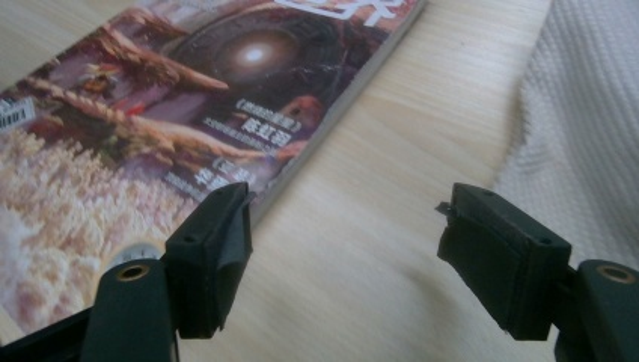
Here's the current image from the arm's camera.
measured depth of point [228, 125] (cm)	16.2
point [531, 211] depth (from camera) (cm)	13.0
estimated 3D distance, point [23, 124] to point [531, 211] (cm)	25.5
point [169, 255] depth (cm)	6.4
